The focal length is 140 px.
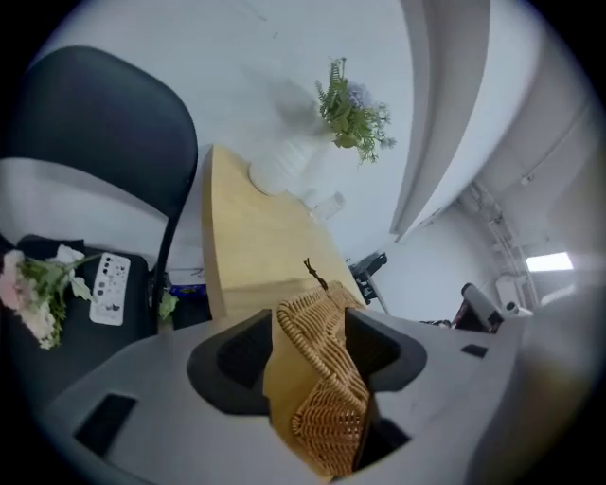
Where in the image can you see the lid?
[326, 380]

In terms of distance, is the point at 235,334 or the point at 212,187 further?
the point at 212,187

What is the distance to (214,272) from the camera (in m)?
0.14

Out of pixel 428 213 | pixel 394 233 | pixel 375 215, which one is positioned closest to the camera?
pixel 375 215

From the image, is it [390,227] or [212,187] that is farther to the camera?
[390,227]

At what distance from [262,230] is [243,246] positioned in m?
0.06

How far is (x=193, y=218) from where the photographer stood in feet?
1.11

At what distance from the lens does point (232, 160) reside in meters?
0.26

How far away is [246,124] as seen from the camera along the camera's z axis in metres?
0.25

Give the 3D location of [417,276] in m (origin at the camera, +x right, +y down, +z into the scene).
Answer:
(2.170, 0.684, 2.310)

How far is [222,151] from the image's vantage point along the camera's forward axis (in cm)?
24.7

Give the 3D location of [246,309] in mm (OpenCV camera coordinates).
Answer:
(-64, 75, 140)

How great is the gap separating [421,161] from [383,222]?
33.02 inches

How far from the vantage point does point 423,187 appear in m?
0.82

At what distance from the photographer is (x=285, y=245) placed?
0.924ft

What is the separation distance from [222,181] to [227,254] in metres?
0.13

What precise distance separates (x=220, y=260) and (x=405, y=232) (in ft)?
7.26

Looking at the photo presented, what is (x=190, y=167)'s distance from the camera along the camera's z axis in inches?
7.68
